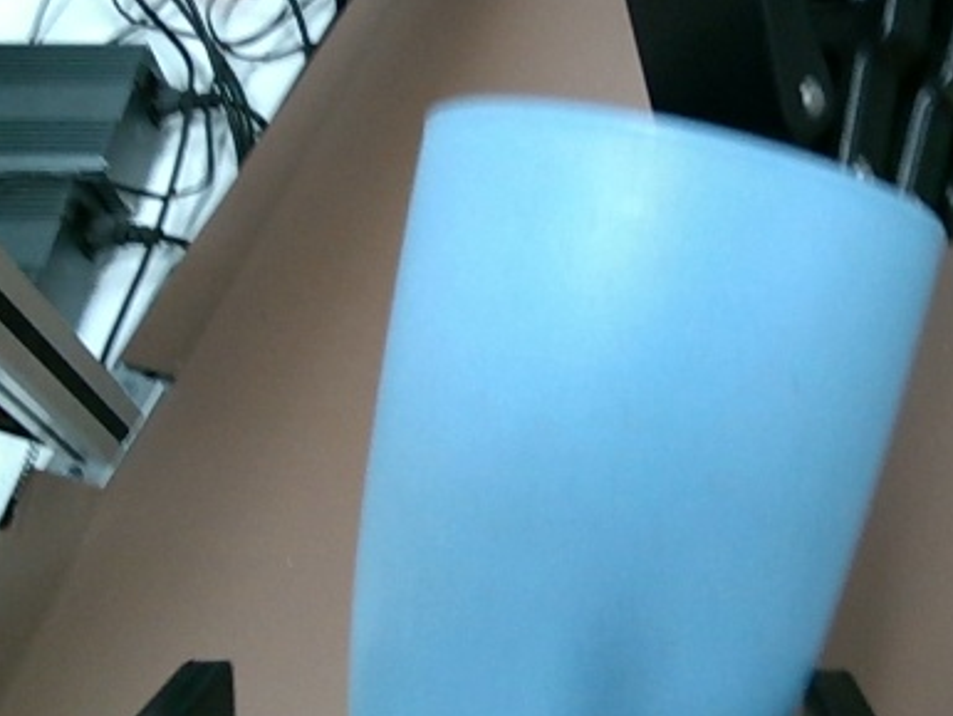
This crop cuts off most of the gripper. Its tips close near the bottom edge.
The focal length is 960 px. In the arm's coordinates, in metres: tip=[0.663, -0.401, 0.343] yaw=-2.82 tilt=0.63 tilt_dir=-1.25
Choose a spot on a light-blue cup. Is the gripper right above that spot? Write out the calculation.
Light-blue cup: at (654, 333)
Going straight down, the gripper lands at: (521, 683)
Error right in the image ~ 0.020 m
Error up in the image ~ 0.023 m
Image right, in the arm's axes = (cos(yaw), sin(yaw)) = (cos(-2.82), sin(-2.82)) = (-0.949, -0.316)
Image up, in the arm's axes = (-sin(yaw), cos(yaw)) = (0.316, -0.949)
Move = error right * image right + error up * image up = 0.020 * (-0.949, -0.316) + 0.023 * (0.316, -0.949) = (-0.012, -0.028) m
Target = tip + move = (0.663, -0.401) + (-0.012, -0.028) = (0.651, -0.429) m
Distance to move = sqrt((-0.012)**2 + (-0.028)**2) = 0.030 m
Lined up (within 0.02 m)? 0.030 >= 0.02, so no
